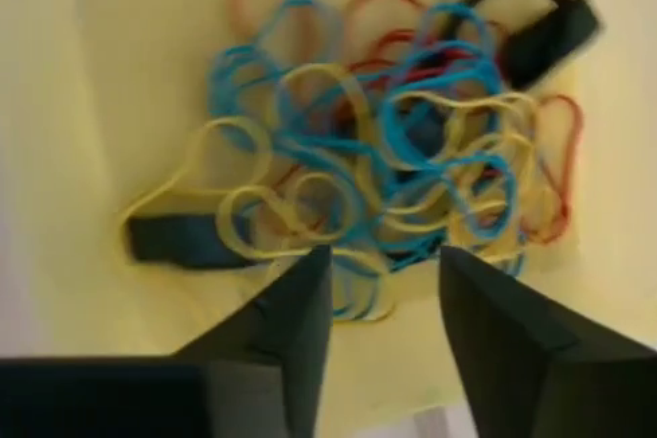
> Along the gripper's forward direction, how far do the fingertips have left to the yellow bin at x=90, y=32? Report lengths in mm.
88
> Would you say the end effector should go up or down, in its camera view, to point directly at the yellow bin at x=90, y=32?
up
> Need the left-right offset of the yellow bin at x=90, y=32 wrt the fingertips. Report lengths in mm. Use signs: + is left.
+114
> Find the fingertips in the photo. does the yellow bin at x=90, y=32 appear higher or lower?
higher
